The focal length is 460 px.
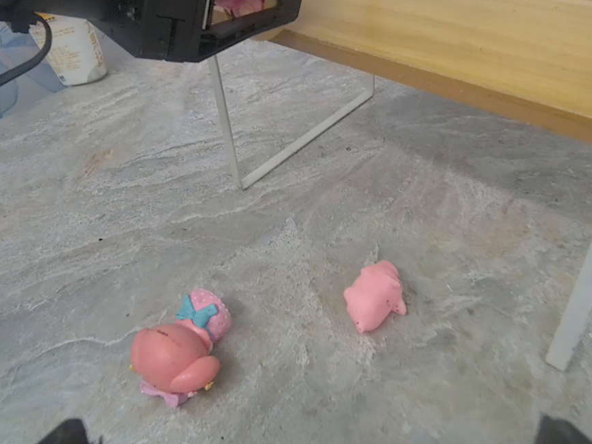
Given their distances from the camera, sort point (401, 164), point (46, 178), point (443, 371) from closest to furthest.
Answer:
point (443, 371) → point (401, 164) → point (46, 178)

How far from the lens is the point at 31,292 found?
1.250 ft

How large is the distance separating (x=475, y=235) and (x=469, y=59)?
16.7 centimetres

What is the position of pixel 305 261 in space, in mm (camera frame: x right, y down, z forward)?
(8, 27, 364)

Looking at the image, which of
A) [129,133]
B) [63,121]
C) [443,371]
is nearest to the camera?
[443,371]

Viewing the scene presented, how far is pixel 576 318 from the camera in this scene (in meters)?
0.242

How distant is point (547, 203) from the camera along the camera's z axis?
14.62 inches

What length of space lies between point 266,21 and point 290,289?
0.178 m

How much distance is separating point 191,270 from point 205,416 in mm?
114

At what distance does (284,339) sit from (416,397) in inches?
3.62

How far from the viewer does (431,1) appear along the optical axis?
28.5 centimetres

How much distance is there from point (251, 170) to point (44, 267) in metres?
0.191

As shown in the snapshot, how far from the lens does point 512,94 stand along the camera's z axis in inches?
7.88

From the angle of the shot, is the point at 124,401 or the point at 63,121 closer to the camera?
the point at 124,401

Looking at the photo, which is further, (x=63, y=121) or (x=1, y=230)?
(x=63, y=121)

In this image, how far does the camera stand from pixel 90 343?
338 mm

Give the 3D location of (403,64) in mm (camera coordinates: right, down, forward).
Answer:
(56, -78, 233)

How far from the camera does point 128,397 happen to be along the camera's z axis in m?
0.305

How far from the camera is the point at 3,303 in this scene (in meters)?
0.376

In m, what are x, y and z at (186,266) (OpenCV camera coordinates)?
(-0.087, 0.031, 0.377)

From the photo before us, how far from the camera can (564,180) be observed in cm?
38.9

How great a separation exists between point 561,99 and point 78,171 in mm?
455

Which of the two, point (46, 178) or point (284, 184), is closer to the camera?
point (284, 184)
